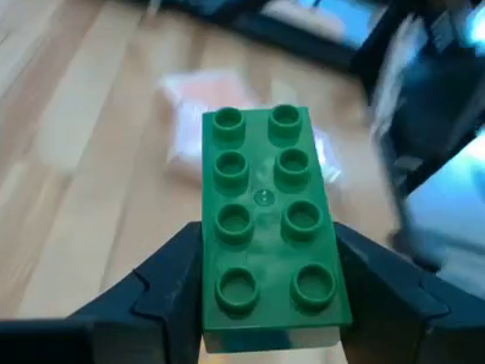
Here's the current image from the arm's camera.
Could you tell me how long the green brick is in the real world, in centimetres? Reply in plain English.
6 cm, roughly.

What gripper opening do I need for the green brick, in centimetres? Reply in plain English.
Close to 3 cm.

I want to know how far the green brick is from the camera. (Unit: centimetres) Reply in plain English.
10 cm.

